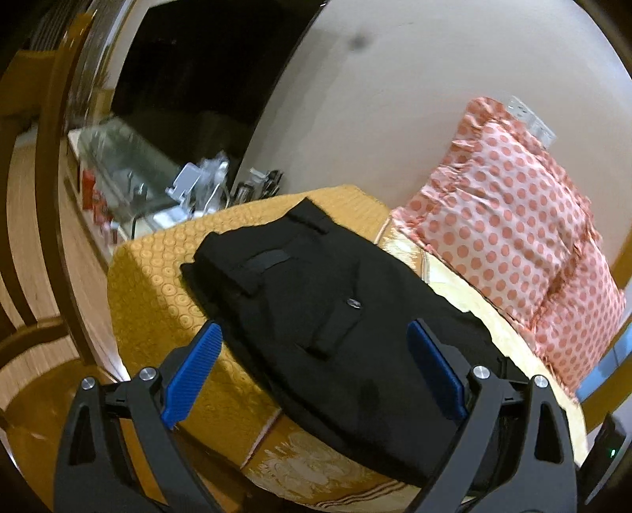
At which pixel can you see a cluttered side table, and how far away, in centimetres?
<158, 185>, 72 cm

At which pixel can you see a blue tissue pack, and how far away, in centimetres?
not in the image

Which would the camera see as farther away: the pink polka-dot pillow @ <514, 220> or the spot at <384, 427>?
pink polka-dot pillow @ <514, 220>

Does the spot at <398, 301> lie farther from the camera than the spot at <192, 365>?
yes

